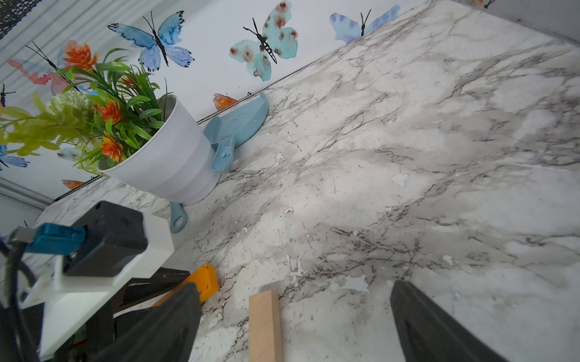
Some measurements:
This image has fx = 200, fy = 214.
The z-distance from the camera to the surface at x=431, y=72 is 0.273 metres.
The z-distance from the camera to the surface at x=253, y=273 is 0.220 metres.
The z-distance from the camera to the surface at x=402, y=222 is 0.187 metres.
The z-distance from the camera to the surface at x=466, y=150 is 0.199 metres.
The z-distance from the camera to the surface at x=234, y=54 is 0.436 metres.
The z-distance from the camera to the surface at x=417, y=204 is 0.190 metres.
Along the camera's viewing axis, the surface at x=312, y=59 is 0.456 metres out.
